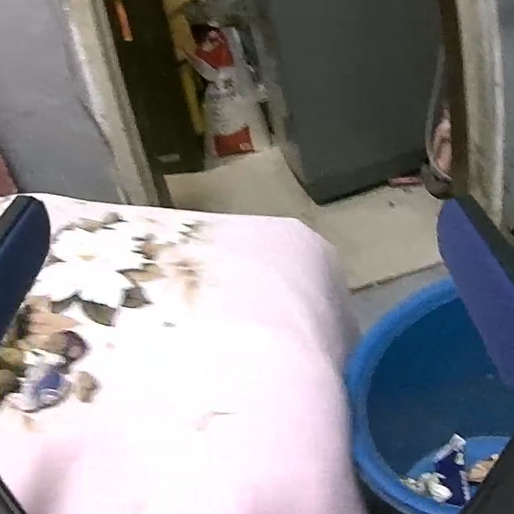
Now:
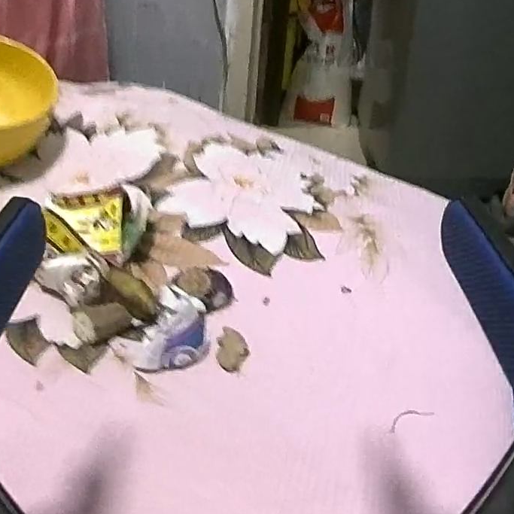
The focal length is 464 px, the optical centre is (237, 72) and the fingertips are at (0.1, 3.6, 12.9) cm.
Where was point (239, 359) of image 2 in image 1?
[89, 392]
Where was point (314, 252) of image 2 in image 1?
[144, 299]
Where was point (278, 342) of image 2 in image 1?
[119, 374]
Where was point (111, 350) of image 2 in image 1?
[6, 402]
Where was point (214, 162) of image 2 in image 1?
[66, 246]
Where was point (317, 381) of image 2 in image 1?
[145, 399]
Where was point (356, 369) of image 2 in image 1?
[173, 385]
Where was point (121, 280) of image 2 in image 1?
[6, 353]
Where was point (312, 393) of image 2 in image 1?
[140, 408]
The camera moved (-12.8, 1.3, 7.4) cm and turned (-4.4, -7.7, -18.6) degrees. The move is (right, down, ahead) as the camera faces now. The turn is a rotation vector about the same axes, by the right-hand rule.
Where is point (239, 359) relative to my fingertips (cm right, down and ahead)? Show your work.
Same point in image 1: (89, 392)
Lens distortion: too large to triangulate
Estimated depth ≈ 20.5 cm
Right of the camera ≈ 0.1 cm
Down from the camera ≈ 14.7 cm
From the fingertips = (right, down, depth) - fingertips = (0.1, 14.7, 20.5) - (0.1, 3.6, 12.9) = (0.0, 11.1, 7.6) cm
Would the fingertips close on that exact spot? no
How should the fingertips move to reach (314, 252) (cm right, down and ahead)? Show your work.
Same point in image 1: (144, 299)
Lens distortion: too large to triangulate
Estimated depth ≈ 28.1 cm
Right of the camera ≈ 5.0 cm
Down from the camera ≈ 11.6 cm
From the fingertips = (right, down, depth) - fingertips = (5.0, 11.6, 28.1) - (0.1, 3.6, 12.9) = (4.9, 8.0, 15.2) cm
Would the fingertips close on that exact spot? no
